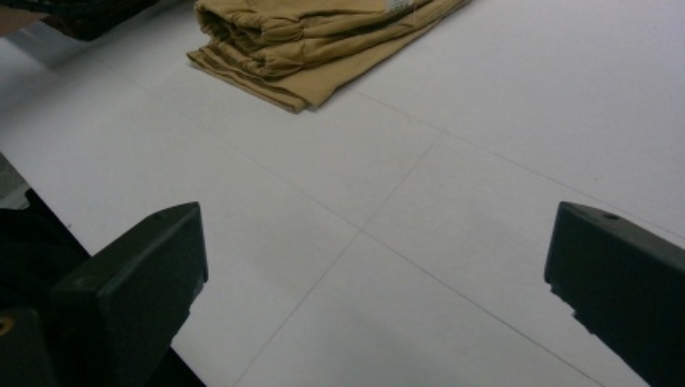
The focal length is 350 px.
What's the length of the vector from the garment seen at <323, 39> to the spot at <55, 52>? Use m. approximately 0.277 metres
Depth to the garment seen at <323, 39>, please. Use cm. approximately 27.4 centimetres
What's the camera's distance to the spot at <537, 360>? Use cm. approximately 15.8 centimetres
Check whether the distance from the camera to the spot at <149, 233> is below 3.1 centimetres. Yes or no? no
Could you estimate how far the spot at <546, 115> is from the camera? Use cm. approximately 24.0 centimetres
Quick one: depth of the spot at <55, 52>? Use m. approximately 0.343 metres
